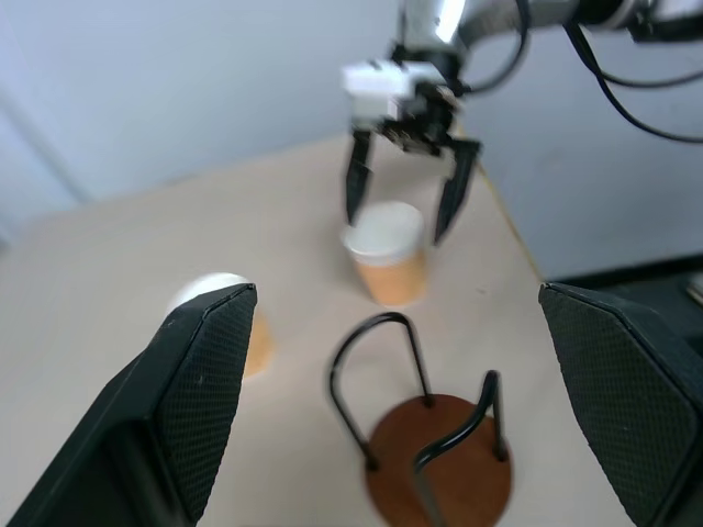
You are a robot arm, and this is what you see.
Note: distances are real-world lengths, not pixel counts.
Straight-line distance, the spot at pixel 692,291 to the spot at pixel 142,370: 130.8 cm.
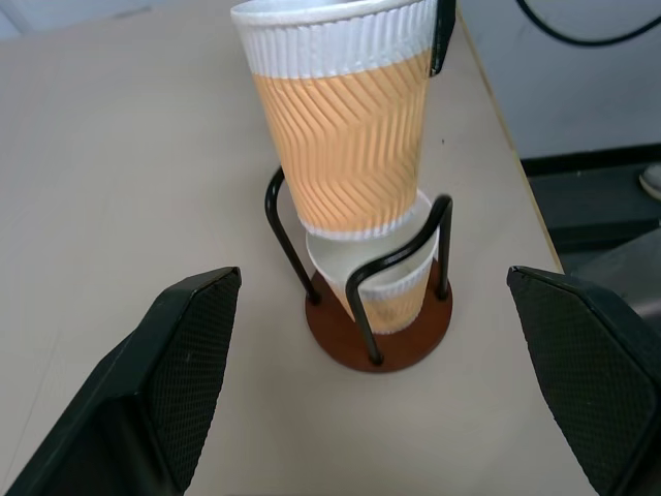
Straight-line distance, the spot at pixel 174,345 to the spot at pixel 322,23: 9.8 cm.
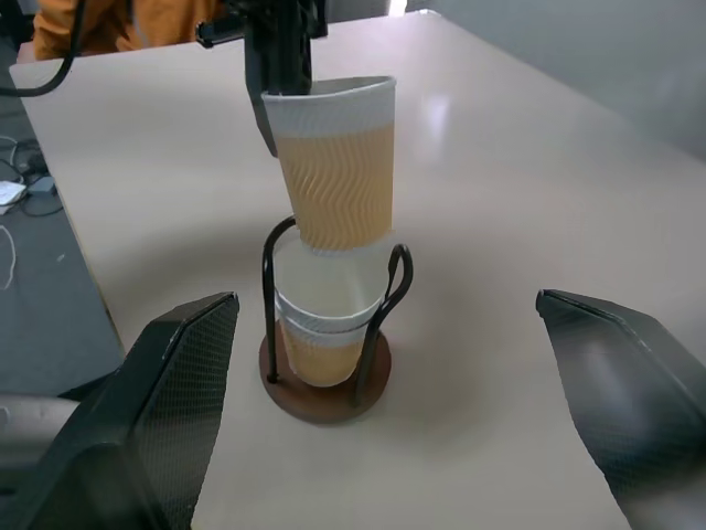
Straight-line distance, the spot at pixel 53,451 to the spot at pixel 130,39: 121.4 cm.
